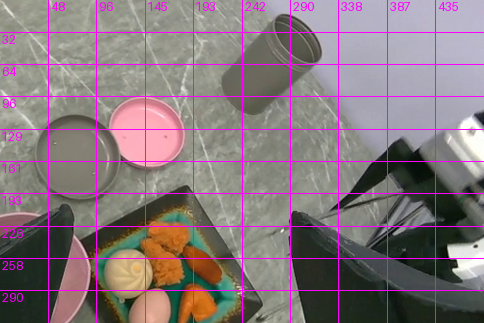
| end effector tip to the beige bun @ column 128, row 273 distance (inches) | 12.4 |
